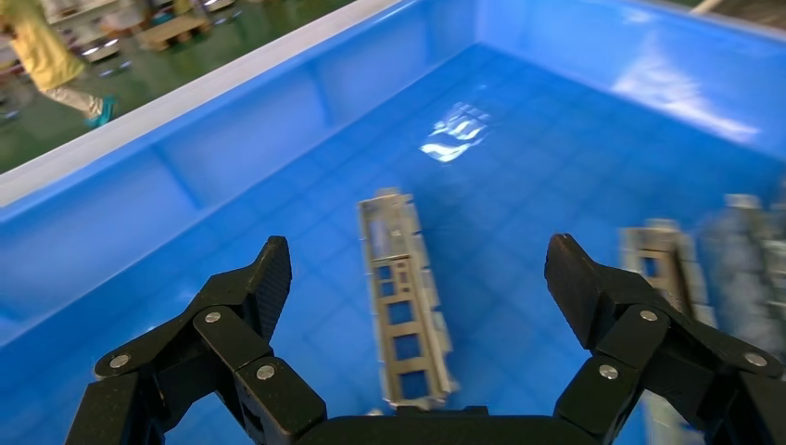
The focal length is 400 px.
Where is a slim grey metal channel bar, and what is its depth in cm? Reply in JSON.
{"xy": [413, 338], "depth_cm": 22.8}
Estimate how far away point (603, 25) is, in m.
0.337
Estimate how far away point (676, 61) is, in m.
0.312
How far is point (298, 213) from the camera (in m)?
0.308
